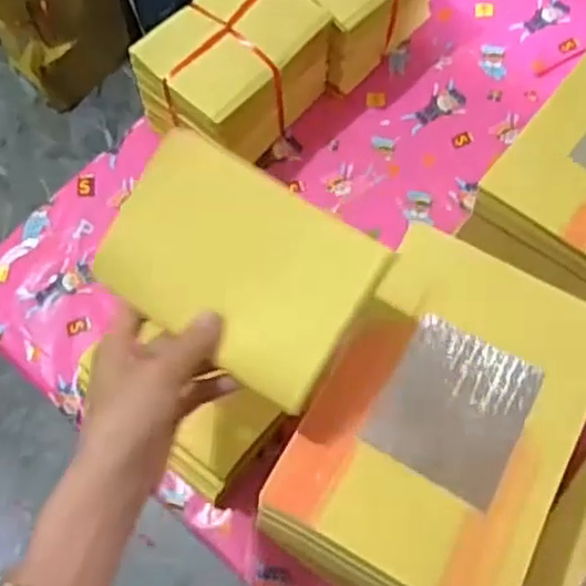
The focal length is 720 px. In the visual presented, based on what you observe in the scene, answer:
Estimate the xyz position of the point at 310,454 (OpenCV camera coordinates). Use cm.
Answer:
(1.1, 10.3, 46.6)

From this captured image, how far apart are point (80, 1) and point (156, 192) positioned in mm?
1239

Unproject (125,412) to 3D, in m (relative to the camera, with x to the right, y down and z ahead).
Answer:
(-0.090, 0.065, 0.399)

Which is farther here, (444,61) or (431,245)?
(444,61)

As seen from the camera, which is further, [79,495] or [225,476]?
[225,476]

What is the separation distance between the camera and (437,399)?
48.9 cm

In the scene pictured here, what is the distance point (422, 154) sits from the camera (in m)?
0.774

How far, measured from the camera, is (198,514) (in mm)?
633

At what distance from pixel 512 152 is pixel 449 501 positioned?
270mm

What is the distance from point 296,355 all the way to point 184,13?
401 mm

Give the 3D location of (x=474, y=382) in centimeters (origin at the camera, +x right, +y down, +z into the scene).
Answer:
(12.3, 6.1, 49.2)

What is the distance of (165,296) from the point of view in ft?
1.508

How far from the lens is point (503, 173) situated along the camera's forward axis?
1.787 feet

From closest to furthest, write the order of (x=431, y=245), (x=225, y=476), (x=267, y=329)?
(x=267, y=329), (x=431, y=245), (x=225, y=476)

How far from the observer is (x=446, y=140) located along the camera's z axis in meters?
0.777

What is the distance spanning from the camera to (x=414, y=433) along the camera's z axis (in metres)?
0.480

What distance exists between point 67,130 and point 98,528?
1.394 m

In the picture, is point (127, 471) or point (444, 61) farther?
point (444, 61)

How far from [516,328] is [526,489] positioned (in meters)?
0.104

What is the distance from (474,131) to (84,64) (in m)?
1.124

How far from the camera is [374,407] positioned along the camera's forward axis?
1.601 ft

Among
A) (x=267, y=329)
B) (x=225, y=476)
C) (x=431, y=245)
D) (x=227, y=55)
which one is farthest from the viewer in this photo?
(x=227, y=55)

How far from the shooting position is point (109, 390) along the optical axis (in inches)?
16.25
